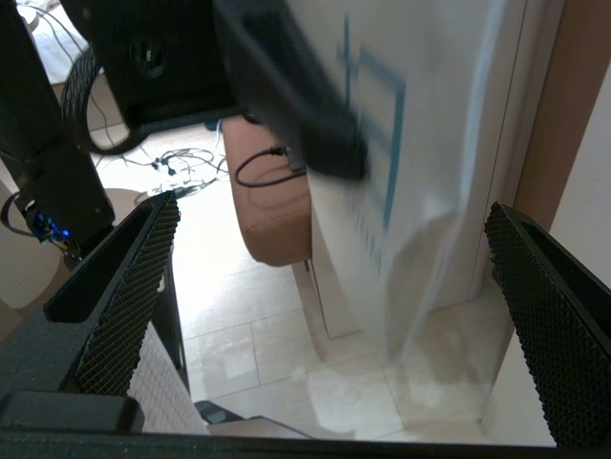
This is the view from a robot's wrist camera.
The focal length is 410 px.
**ok so pixel <284, 182> and pixel <19, 116>, which one is further away from the camera in this shot**
pixel <284, 182>

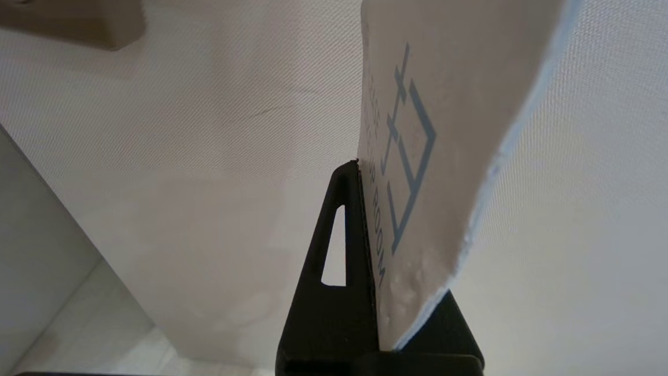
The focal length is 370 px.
**ok so pixel <239, 48> and pixel <98, 297>, which one is further away from the camera in this shot**
pixel <98, 297>

